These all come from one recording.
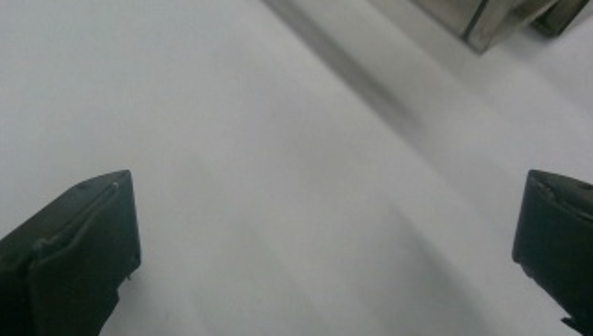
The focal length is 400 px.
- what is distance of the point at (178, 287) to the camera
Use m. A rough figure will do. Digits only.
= 0.12
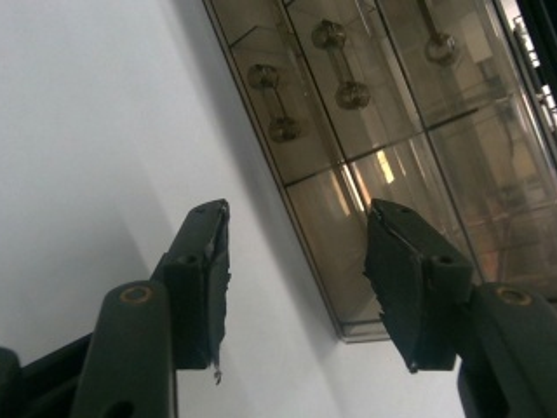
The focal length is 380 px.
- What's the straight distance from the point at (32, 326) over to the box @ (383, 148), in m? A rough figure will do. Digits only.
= 0.13
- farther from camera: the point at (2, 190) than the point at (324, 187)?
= Nope
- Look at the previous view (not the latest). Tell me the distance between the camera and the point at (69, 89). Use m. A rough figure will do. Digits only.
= 0.14
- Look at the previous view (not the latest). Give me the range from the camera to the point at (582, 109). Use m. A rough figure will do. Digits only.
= 0.16
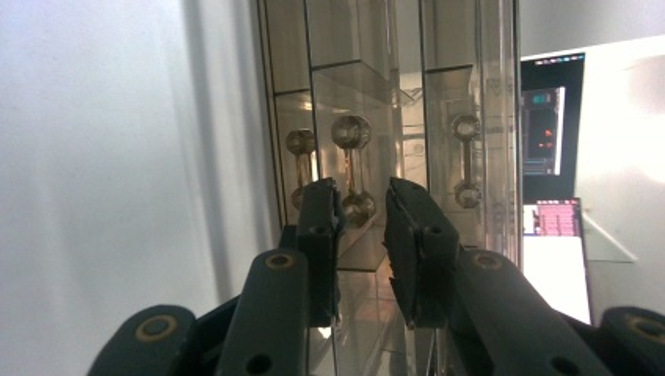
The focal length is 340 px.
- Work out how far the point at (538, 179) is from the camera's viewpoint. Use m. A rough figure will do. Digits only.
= 1.40
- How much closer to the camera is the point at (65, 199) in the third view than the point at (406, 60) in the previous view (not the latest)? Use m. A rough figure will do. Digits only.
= 0.06
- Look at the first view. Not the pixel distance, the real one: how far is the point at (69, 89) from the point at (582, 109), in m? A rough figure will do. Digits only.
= 0.20
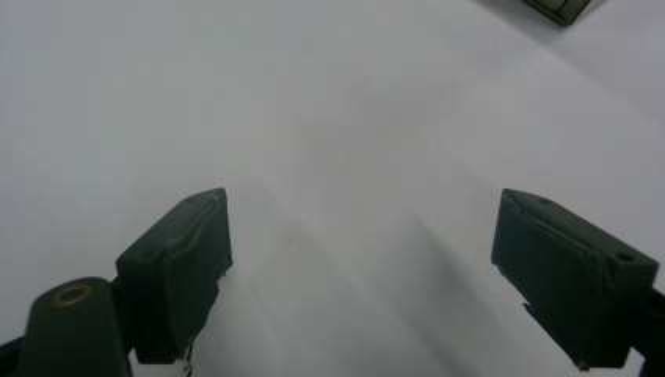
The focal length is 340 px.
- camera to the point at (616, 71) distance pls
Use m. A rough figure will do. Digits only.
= 0.17
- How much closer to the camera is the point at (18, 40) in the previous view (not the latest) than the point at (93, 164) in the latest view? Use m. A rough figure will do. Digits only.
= 0.06
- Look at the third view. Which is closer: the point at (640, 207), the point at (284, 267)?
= point at (284, 267)
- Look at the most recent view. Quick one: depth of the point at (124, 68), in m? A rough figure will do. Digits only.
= 0.15
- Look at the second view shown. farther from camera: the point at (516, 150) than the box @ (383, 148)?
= Nope
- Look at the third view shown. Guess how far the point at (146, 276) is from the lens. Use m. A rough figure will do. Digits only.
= 0.10
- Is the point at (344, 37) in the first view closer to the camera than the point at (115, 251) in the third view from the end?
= Nope
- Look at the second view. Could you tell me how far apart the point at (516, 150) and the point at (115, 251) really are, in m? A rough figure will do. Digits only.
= 0.14
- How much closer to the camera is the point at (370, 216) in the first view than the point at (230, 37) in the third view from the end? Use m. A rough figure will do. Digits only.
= 0.04
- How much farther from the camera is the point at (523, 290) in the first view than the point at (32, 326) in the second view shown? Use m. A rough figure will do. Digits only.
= 0.04
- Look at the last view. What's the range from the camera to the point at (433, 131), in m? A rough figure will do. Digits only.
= 0.15
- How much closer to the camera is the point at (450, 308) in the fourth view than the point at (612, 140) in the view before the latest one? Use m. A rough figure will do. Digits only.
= 1.97
